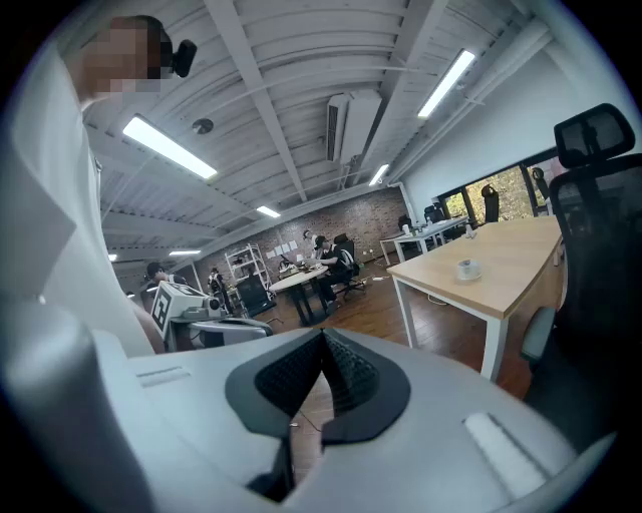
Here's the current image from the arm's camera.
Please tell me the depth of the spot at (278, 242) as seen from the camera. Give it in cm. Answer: ~468.4 centimetres.
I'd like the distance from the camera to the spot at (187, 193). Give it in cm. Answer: ~201.8 centimetres.
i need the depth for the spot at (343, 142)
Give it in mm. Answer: ~2186 millimetres.
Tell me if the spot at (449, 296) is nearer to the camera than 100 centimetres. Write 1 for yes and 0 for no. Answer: 1
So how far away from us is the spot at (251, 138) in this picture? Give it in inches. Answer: ~70.9 inches.
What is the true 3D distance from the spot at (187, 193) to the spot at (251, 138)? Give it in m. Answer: ~1.472 metres.
